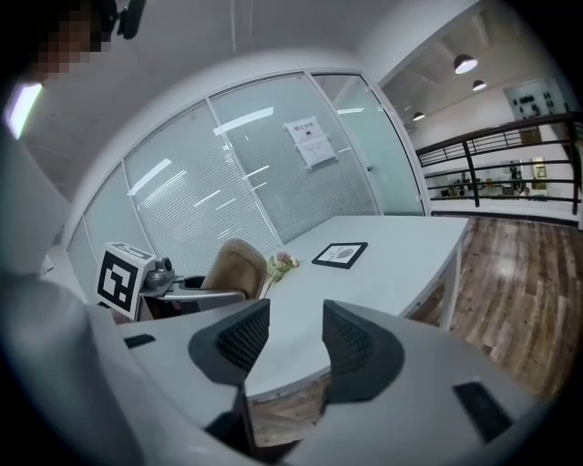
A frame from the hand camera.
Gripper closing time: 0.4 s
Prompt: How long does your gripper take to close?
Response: 0.4 s

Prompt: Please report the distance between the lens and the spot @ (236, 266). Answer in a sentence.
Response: That's 15.7 cm.

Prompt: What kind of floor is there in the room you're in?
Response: Wood-look planks

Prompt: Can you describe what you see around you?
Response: I'm looking across an indoor space through a wide-angle lens, with my two dark gripper fingers in front of a white table. A small bunch of flowers and a flat dark-framed item lie on the table, and a brown chair is beside it. Behind are frosted glass panels, and a dark railing stands to the right.

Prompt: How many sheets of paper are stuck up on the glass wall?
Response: One

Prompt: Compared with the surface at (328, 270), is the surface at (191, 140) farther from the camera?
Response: yes

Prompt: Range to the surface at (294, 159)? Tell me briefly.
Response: 111.6 cm, roughly.

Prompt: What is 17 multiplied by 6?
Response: 102

